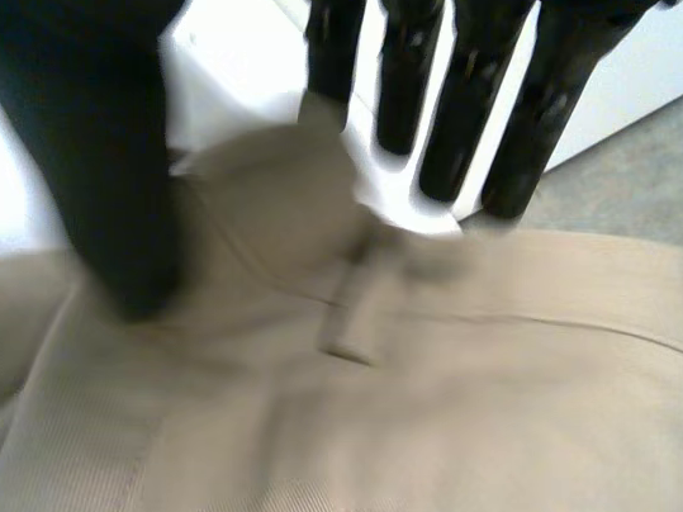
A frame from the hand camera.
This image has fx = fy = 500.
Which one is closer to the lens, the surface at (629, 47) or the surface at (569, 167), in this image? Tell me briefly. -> Closer: the surface at (629, 47)
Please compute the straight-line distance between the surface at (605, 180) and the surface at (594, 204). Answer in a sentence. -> That's roughly 4.4 cm.
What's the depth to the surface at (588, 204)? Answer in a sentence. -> It's 77.2 cm away.
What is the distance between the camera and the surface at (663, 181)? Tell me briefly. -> 71.3 cm from the camera.
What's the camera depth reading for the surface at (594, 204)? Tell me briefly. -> Roughly 76.6 cm from the viewpoint.
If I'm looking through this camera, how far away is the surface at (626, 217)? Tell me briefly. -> 72.1 cm.
